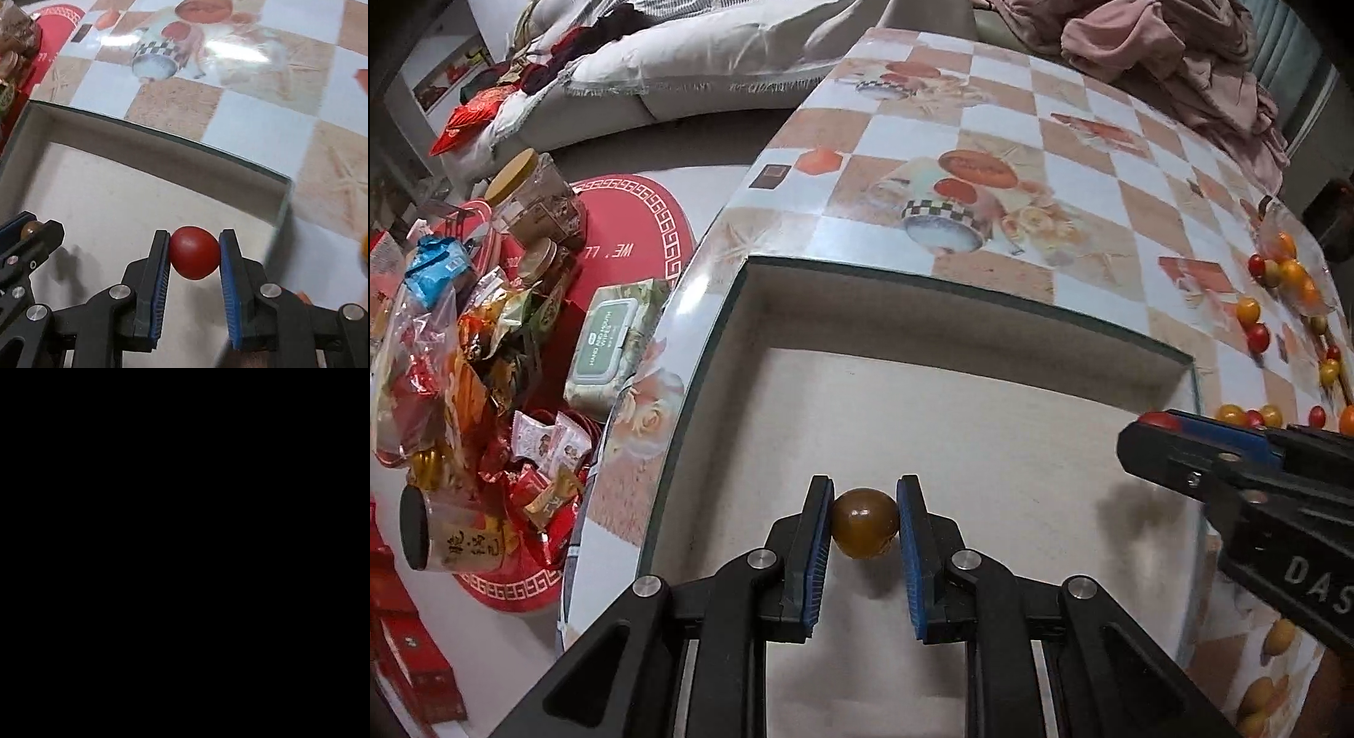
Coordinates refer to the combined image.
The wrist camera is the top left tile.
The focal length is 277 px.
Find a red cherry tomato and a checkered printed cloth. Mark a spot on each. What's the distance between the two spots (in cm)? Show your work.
Red cherry tomato: pixel (194, 252), depth ≈ 10.8 cm
Checkered printed cloth: pixel (244, 52), depth ≈ 18.8 cm
Offset in the image plane ≈ 12.5 cm
Depth offset = 18.8 - 10.8 = 8.0 cm
Straight-line distance = √(offset in the image plane² + depth offset²) = √(12.5² + 8.0²) = 14.8 cm
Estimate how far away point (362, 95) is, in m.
0.155
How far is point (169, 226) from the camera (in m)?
0.168
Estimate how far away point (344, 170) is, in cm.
14.9
